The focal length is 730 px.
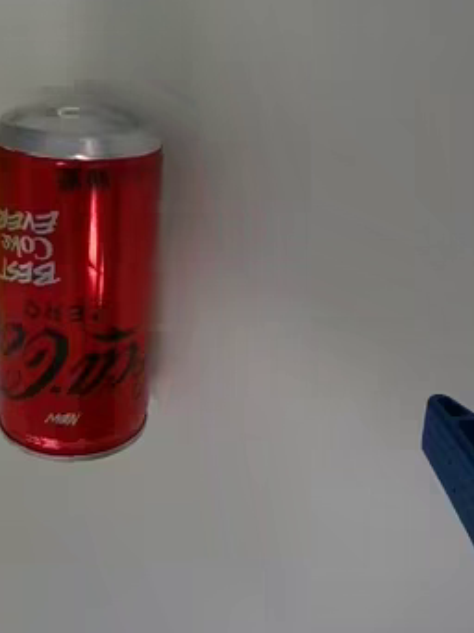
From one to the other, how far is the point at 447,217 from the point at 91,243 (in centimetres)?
9.7

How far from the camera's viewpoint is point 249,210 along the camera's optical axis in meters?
0.225

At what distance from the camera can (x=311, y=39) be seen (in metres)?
0.196

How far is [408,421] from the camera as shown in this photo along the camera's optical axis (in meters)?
0.230

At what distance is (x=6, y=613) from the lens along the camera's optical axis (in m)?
0.369

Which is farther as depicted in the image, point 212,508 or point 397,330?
point 212,508

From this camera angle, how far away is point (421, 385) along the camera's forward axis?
223 millimetres

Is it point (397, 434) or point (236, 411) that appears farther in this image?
point (236, 411)

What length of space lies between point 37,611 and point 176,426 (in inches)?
5.84

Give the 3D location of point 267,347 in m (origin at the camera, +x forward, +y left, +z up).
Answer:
(0.241, -0.009, -0.009)

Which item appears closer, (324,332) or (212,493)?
(324,332)

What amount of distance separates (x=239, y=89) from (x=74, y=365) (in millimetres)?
96

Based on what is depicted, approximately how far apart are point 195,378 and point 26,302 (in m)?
0.072

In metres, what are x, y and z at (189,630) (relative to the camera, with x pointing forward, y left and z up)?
(0.310, 0.020, -0.125)

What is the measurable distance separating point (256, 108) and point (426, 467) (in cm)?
12.0

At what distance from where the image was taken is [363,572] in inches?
10.20

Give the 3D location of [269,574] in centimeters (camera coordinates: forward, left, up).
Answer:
(27.8, -1.1, -9.2)

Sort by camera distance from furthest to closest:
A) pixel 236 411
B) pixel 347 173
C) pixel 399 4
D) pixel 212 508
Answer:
1. pixel 212 508
2. pixel 236 411
3. pixel 347 173
4. pixel 399 4

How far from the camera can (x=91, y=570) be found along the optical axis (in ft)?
1.068

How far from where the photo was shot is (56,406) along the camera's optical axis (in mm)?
223

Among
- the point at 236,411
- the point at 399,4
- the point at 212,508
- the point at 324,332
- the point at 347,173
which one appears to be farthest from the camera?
the point at 212,508

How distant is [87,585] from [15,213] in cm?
19.6

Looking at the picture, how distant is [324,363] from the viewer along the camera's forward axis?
234mm
